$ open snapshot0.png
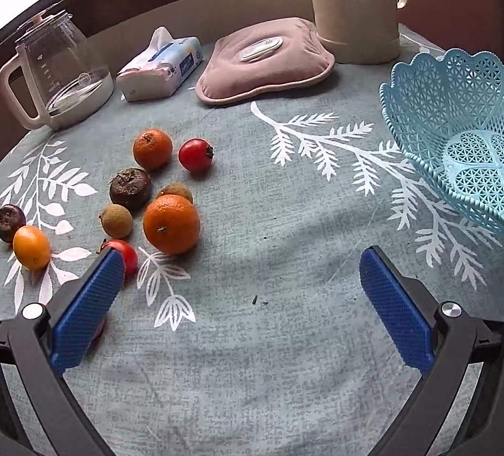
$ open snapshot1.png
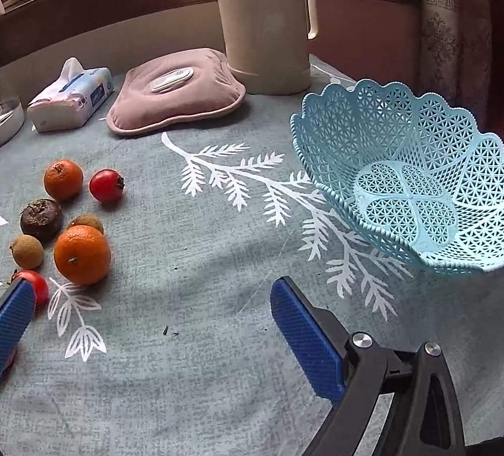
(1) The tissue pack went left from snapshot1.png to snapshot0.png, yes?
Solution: No.
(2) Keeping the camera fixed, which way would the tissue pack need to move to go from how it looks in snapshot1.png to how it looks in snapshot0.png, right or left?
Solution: Right.
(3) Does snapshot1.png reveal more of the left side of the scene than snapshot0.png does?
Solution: No.
